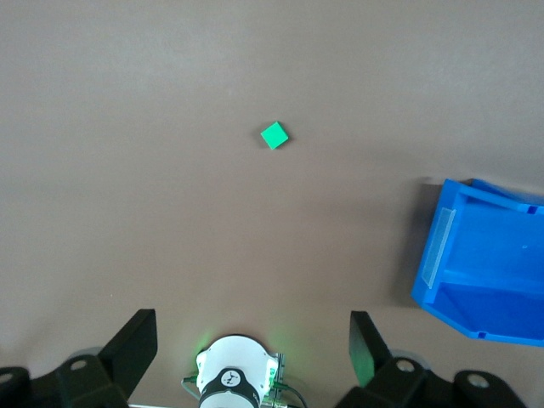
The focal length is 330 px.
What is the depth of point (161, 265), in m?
0.692
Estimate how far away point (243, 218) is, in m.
0.652
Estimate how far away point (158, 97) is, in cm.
59.1
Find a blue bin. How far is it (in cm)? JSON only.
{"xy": [480, 274], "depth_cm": 65.3}
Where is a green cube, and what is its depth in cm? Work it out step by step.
Pixel: (274, 135)
Opposite edges: (265, 141), (283, 129)
Apparent size = √((283 - 265)² + (141 - 129)²) = 22 px
Real size ≈ 3.7 cm
Depth = focal length × real size / apparent size = 330 × 3.7 / 22 = 55.5 cm
